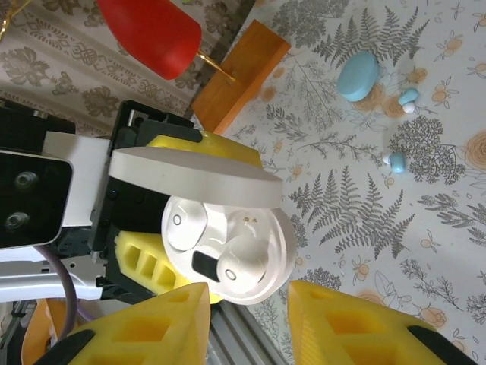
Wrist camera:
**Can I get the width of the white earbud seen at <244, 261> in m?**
0.015 m

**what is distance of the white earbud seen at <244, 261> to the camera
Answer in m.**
0.096 m

